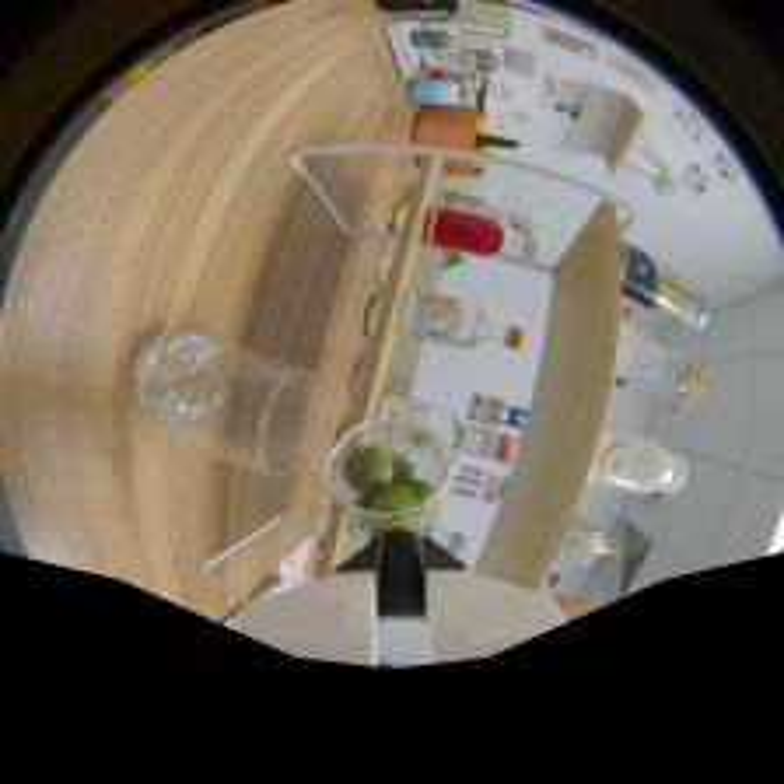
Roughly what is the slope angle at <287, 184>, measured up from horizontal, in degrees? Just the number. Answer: 0
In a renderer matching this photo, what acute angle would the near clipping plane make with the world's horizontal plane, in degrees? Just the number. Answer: 79
